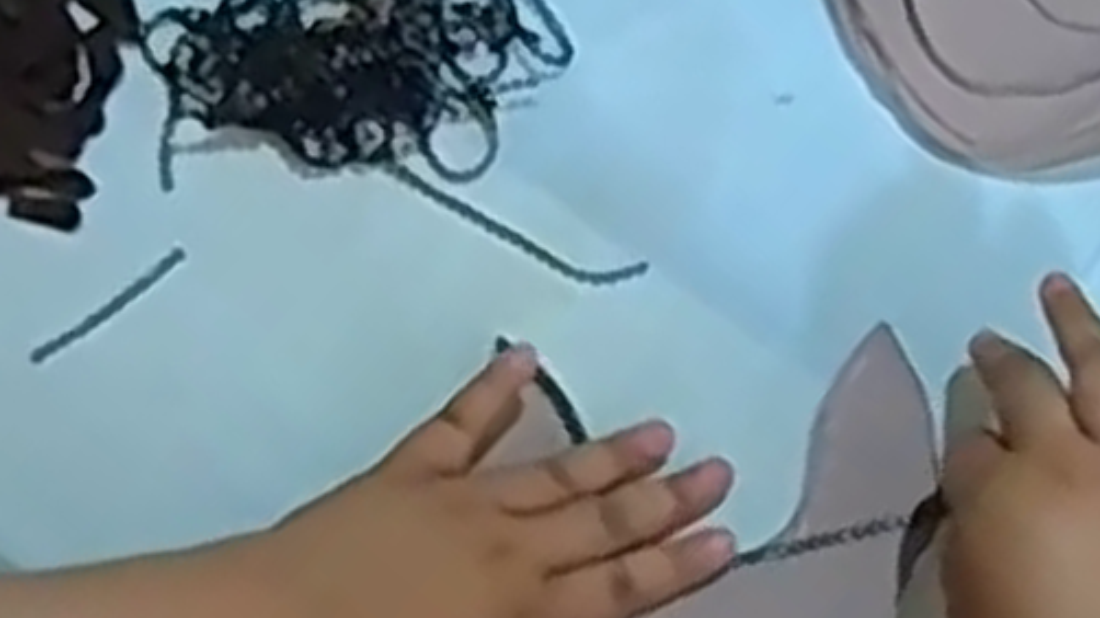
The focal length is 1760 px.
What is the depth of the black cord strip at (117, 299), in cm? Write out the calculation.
Edge pixels: (33, 364), (185, 253)
True size ≈ 6.9 cm
Size in the image = √((185 − 33)² + (364 − 253)²) = 188 px
Distance = focal length × true size ÷ size in the image = 1760 × 6.9 ÷ 188 = 64.6 cm
